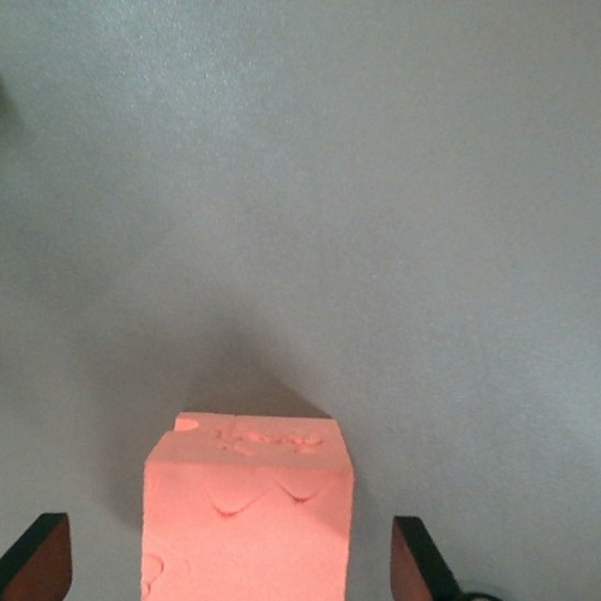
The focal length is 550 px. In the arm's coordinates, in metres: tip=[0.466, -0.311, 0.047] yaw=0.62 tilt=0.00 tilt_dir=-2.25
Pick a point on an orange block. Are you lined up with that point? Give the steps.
Orange block: at (246, 542)
Where the gripper would land: (231, 551)
Offset right in the picture ≈ 0.004 m
Offset up in the picture ≈ 0.004 m
Picture right, in the arm's axes = (cos(yaw), sin(yaw)) = (cos(0.62), sin(0.62)) = (0.814, 0.581)
Picture up, in the arm's axes = (-sin(yaw), cos(yaw)) = (-0.581, 0.814)
Move = offset right · picture right + offset up · picture up = 0.004 · (0.814, 0.581) + 0.004 · (-0.581, 0.814) = (0.001, 0.006) m
Goal = tip + move = (0.466, -0.311) + (0.001, 0.006) = (0.467, -0.305) m
Length of the move = √(0.001² + 0.006²) = 0.006 m
Lined up (within 0.02 m)? 0.006 < 0.02, so yes
